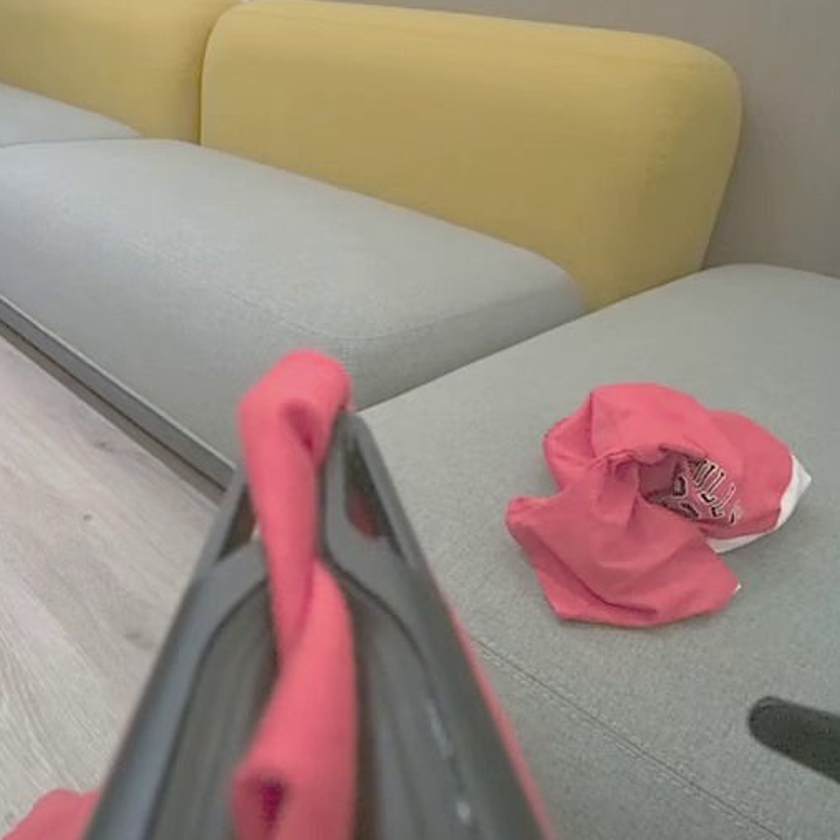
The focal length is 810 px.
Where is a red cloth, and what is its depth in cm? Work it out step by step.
Position in the image: (680, 481)
Edges: (544, 440), (728, 568)
Apparent span = √((728 − 544)² + (568 − 440)²) = 224 px
Actual span ≈ 14.1 cm
Depth = focal length × actual span ÷ apparent span = 810 × 14.1 ÷ 224 = 51.0 cm
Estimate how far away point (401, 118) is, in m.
1.510
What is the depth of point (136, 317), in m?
1.191
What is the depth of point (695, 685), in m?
0.459
